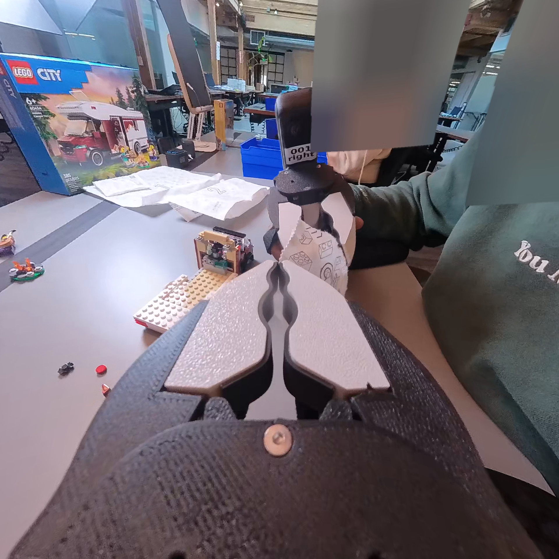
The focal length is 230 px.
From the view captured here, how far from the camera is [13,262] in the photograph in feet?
0.977

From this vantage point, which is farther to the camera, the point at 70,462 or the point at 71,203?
the point at 71,203

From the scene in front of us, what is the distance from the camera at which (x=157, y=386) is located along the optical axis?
6.4cm

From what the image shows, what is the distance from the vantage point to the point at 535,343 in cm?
19.4

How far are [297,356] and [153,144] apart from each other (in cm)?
77.5

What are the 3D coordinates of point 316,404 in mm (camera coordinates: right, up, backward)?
(11, -38, -71)

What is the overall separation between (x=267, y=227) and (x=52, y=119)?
1.480ft

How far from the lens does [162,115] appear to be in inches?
125.14

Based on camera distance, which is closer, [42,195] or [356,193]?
[356,193]

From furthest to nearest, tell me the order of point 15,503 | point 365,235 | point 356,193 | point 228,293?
point 365,235 > point 356,193 > point 15,503 > point 228,293

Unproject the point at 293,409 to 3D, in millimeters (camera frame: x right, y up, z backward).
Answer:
(13, -117, -211)

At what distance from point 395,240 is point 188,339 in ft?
1.478

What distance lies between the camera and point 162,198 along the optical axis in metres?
0.498

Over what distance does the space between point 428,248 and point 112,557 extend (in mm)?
2432

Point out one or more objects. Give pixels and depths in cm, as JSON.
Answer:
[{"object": "small model", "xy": [6, 242], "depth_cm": 33.1}, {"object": "red stud", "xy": [101, 369], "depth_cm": 22.0}, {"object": "campfire", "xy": [25, 269], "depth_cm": 30.5}, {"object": "build", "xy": [222, 252], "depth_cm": 30.6}, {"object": "box", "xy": [75, 121], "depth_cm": 47.4}]

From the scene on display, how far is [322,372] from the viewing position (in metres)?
0.068

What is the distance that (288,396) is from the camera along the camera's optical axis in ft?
0.717

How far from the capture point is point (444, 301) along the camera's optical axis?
0.949 ft
